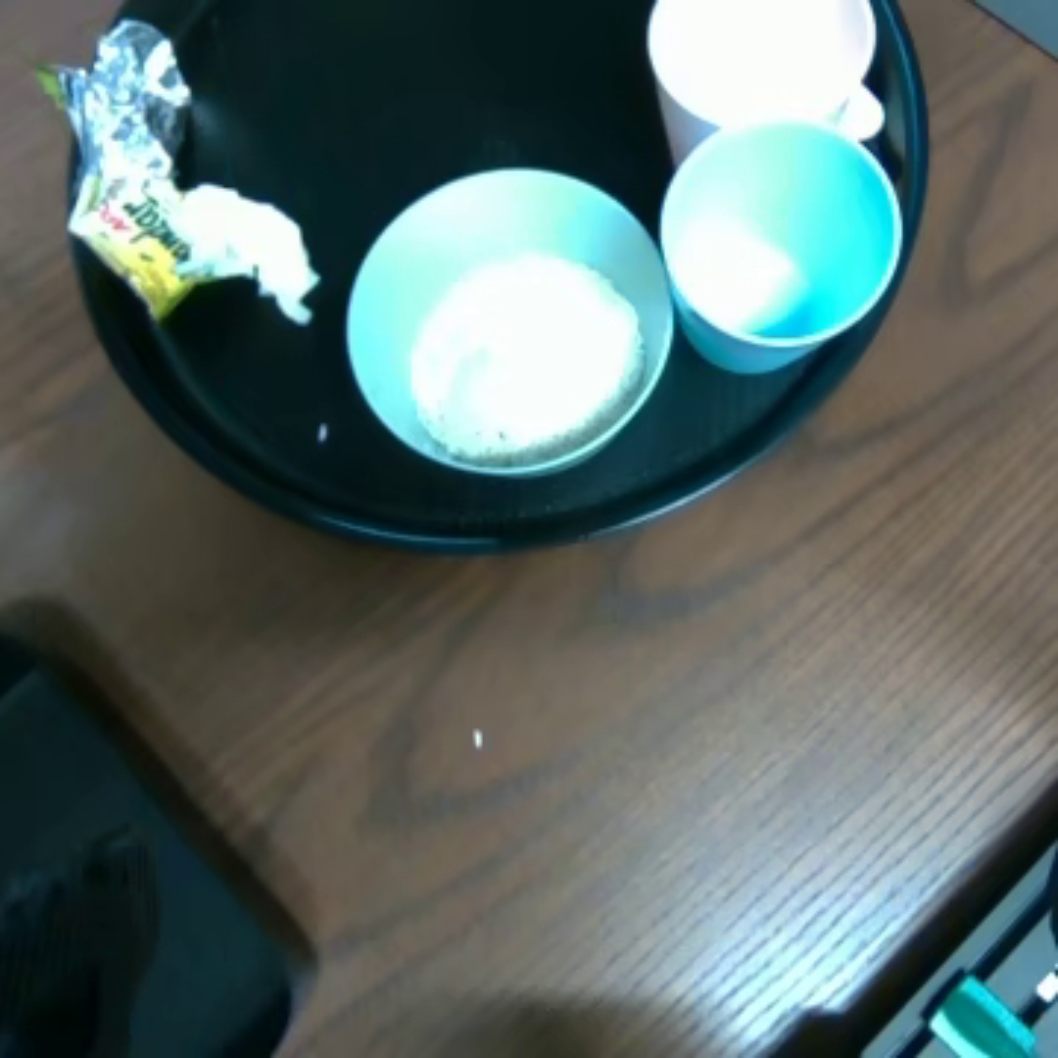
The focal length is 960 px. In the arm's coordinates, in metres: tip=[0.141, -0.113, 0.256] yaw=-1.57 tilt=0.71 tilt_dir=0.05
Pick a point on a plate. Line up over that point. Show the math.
Plate: at (368, 98)
Going straight down, the gripper lands at: (630, 800)
Error right in the image ≈ -0.119 m
Error up in the image ≈ 0.300 m
Image right, in the arm's axes = (cos(yaw), sin(yaw)) = (cos(-1.57), sin(-1.57)) = (0.001, -1.000)
Image up, in the arm's axes = (-sin(yaw), cos(yaw)) = (1.000, 0.001)
Move = error right × image right + error up × image up = -0.119 × (0.001, -1.000) + 0.300 × (1.000, 0.001) = (0.300, 0.119) m
New position = tip + move = (0.141, -0.113) + (0.300, 0.119) = (0.441, 0.006) m
Length of the move = √(0.300² + 0.119²) = 0.323 m
Lined up already (within 0.02 m)? 0.323 ≥ 0.02, so no
